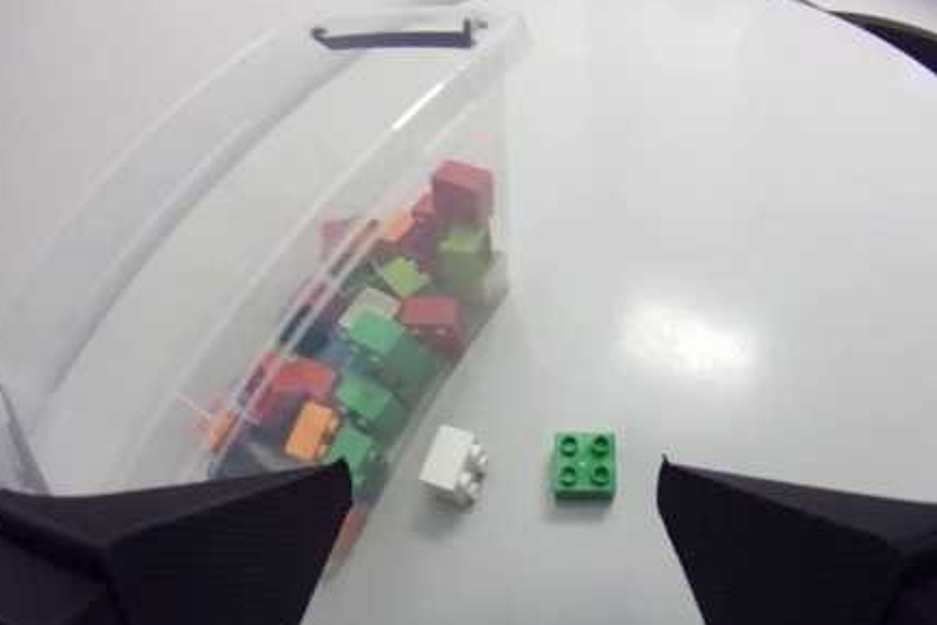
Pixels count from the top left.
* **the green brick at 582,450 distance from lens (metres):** 0.245
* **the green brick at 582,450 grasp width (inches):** 1.2
